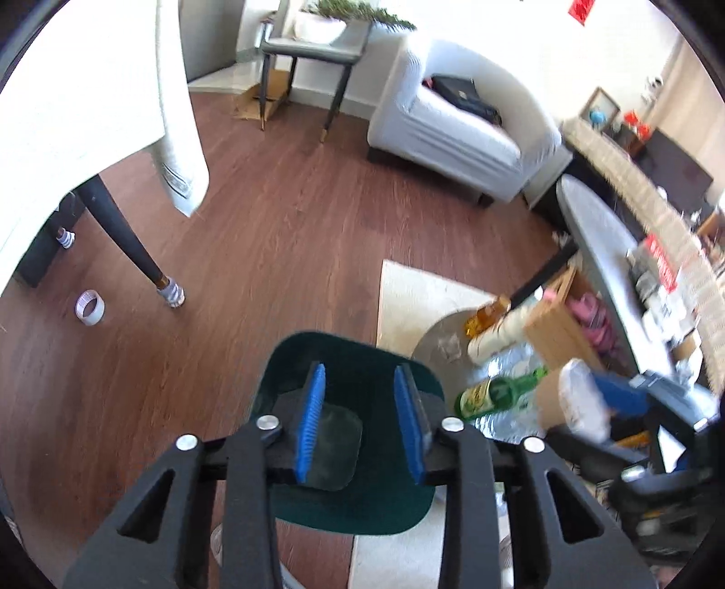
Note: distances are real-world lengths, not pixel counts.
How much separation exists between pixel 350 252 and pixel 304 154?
1.747ft

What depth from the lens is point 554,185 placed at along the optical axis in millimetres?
1209

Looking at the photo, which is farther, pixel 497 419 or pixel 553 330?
pixel 497 419

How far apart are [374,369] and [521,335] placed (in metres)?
0.263

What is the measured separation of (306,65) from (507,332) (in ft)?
5.222

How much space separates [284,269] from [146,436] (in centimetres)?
52.1

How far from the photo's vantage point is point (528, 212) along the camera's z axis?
4.541ft

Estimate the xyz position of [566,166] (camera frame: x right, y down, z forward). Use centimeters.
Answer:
(114.3, -74.0, 108.8)

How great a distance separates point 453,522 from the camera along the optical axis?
4.5 centimetres

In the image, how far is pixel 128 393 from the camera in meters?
0.410

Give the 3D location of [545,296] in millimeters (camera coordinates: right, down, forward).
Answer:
(269, -6, 340)

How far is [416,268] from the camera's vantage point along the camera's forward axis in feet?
2.682

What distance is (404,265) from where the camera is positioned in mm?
809

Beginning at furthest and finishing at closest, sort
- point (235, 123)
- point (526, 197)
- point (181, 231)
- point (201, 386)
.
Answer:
point (526, 197) > point (235, 123) > point (181, 231) > point (201, 386)

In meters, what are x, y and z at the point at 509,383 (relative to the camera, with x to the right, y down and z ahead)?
(0.238, 0.132, 0.382)

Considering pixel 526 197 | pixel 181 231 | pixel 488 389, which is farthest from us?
pixel 526 197

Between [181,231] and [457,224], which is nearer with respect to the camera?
[181,231]

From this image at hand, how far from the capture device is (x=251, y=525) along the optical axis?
41 mm

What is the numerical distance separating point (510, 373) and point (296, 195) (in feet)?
2.565

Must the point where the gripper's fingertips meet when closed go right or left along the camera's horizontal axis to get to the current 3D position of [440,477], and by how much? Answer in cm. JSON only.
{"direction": "right", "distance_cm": 2.3}

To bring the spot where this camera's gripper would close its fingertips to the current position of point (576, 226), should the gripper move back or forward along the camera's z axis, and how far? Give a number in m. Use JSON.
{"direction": "forward", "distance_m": 0.052}

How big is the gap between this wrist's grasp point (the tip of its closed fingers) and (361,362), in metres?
0.241

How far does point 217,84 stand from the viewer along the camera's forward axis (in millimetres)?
1250

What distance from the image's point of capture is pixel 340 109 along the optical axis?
1319 millimetres

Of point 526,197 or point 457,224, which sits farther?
point 526,197

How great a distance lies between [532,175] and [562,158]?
55.9cm

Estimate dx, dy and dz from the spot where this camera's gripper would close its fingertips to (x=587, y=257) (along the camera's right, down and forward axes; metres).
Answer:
(0.180, -0.069, 0.033)
